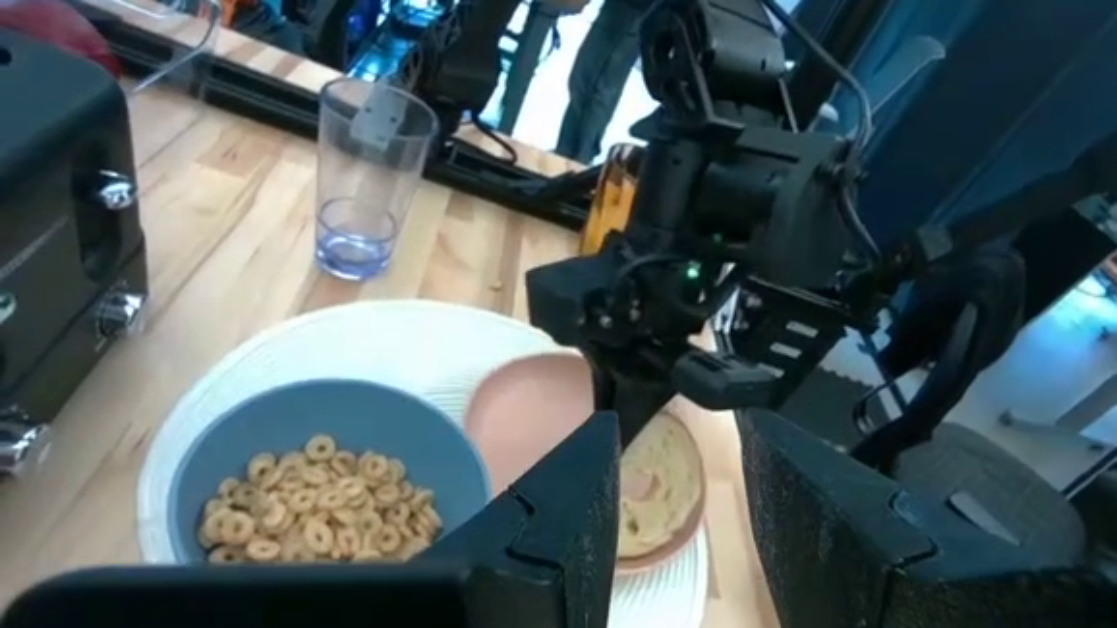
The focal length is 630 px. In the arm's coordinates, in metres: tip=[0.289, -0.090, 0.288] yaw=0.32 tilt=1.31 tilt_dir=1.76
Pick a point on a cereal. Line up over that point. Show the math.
Cereal: pixel (323, 505)
Going straight down, the gripper lands: below the image
Offset right in the image ~ -0.073 m
Offset up in the image ~ 0.134 m
Image right, in the arm's axes = (cos(yaw), sin(yaw)) = (cos(0.32), sin(0.32)) = (0.949, 0.315)
Image up, in the arm's axes = (-sin(yaw), cos(yaw)) = (-0.315, 0.949)
Move = offset right * image right + offset up * image up = -0.073 * (0.949, 0.315) + 0.134 * (-0.315, 0.949) = (-0.111, 0.104) m
Target = tip + move = (0.289, -0.090) + (-0.111, 0.104) = (0.178, 0.014) m
Length of the move = sqrt((-0.111)**2 + 0.104**2) = 0.152 m
Lined up to begin with (within 0.02 m)? 0.152 >= 0.02, so no
